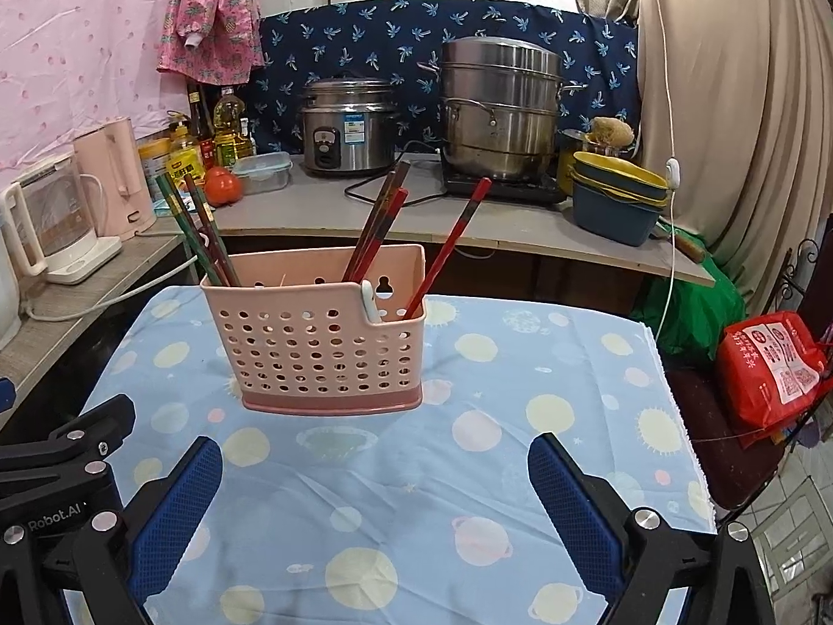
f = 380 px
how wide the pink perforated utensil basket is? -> roughly 17.9 centimeters
